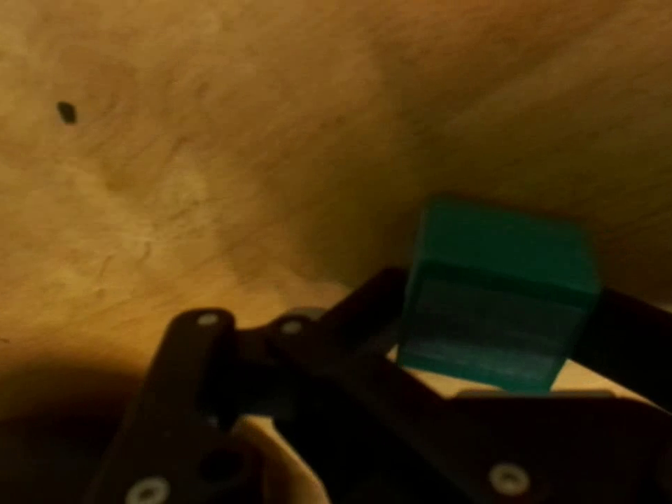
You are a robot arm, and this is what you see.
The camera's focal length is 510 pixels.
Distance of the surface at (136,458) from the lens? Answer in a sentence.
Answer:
The range from the camera to the surface at (136,458) is 8.3 cm.
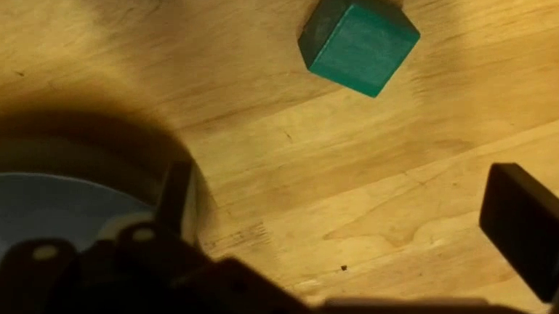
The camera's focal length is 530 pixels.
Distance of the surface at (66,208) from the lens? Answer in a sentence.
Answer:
The range from the camera to the surface at (66,208) is 32.7 cm.
